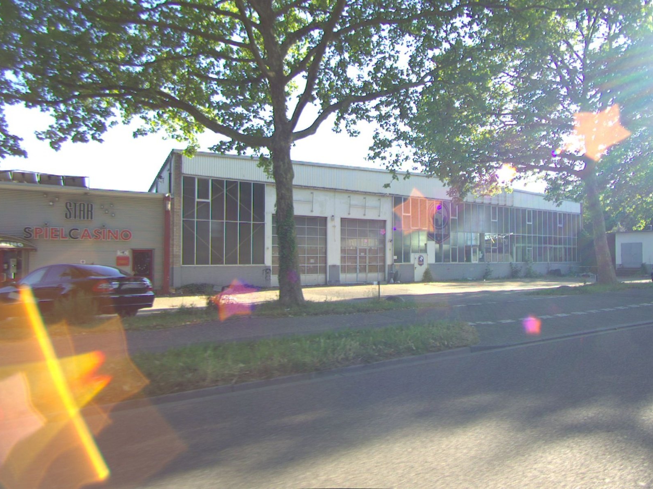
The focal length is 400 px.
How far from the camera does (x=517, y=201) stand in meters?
37.1

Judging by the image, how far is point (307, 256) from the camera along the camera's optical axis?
27119 millimetres

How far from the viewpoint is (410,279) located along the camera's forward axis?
2998 cm

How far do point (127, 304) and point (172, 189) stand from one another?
1391 cm

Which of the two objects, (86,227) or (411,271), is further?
(411,271)

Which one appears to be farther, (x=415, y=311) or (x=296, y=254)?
(x=296, y=254)

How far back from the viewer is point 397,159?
14912 millimetres

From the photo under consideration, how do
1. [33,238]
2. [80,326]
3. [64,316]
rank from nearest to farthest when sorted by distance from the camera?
1. [80,326]
2. [64,316]
3. [33,238]

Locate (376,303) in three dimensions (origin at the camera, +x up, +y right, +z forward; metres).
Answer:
(-1.51, 1.34, 10.58)

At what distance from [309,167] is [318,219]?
11.3 feet

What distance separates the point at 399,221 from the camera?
30435 mm

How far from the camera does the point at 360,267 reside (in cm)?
2913

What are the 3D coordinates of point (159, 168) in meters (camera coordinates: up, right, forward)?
(4.93, -11.15, 27.63)

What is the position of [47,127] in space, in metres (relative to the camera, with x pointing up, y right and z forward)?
(2.96, -7.33, 11.02)

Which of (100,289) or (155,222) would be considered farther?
(155,222)

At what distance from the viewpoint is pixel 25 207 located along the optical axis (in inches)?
780

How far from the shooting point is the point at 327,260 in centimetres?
2758

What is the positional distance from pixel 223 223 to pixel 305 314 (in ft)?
53.6

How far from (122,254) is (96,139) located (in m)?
11.5

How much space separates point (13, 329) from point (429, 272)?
1089 inches

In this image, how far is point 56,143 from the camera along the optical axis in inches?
454

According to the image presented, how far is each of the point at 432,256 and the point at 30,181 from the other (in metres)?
26.1

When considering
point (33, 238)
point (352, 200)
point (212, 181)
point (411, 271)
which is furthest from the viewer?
point (411, 271)
